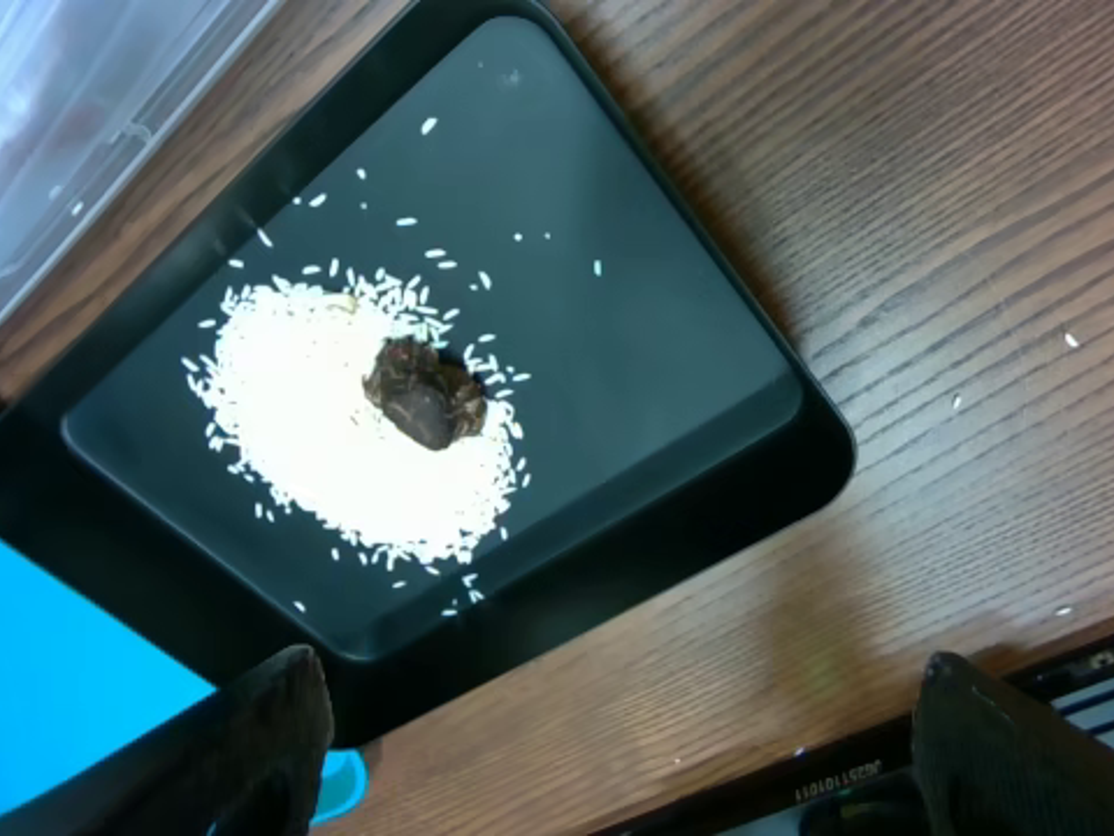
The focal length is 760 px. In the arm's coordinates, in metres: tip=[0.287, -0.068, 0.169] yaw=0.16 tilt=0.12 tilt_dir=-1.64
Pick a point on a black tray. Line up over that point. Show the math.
Black tray: pixel (688, 449)
Spot straight below the gripper: (636, 241)
Gap right in the picture ≈ 0.020 m
Gap up in the picture ≈ -0.080 m
Picture right, in the arm's axes = (cos(yaw), sin(yaw)) = (cos(0.16), sin(0.16)) = (0.987, 0.159)
Picture up, in the arm's axes = (-sin(yaw), cos(yaw)) = (-0.159, 0.987)
Move = gap right × picture right + gap up × picture up = 0.020 × (0.987, 0.159) + (-0.080) × (-0.159, 0.987) = (0.032, -0.076) m
Target = tip + move = (0.287, -0.068) + (0.032, -0.076) = (0.319, -0.144) m
Length of the move = √(0.032² + (-0.076)²) = 0.082 m
Already lined up (within 0.02 m)? 0.082 ≥ 0.02, so no
